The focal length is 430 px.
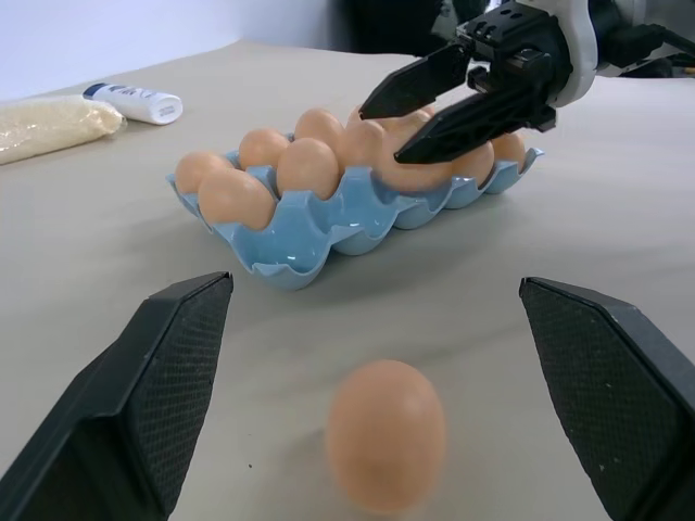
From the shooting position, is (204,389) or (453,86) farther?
(453,86)

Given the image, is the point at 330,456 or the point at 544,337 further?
the point at 330,456

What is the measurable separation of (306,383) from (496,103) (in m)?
0.165

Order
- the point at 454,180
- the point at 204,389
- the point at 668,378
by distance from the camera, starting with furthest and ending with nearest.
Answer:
the point at 454,180 → the point at 204,389 → the point at 668,378

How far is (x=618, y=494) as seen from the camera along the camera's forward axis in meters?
0.068

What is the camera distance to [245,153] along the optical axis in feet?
0.860

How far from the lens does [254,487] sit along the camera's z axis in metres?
0.132

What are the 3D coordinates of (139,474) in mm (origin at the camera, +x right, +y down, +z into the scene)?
(-30, 31, 61)

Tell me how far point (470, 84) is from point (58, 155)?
374mm

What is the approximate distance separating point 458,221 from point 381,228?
0.229 feet

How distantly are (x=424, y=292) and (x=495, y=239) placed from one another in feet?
0.232

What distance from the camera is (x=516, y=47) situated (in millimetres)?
218

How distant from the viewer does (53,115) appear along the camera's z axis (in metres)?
0.403

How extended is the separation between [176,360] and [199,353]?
0.010 m

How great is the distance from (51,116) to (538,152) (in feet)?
1.421

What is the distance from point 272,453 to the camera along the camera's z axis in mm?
142

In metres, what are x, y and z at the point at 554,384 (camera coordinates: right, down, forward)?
(0.043, 0.026, 0.088)

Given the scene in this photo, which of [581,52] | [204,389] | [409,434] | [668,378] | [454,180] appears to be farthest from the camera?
[454,180]

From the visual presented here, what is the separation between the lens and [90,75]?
63.3 cm

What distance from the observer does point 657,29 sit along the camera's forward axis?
213 mm

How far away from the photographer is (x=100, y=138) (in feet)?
1.412

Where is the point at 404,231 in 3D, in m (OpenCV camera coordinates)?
(0.036, -0.019, 0.268)

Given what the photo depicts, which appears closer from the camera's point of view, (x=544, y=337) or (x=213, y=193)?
(x=544, y=337)
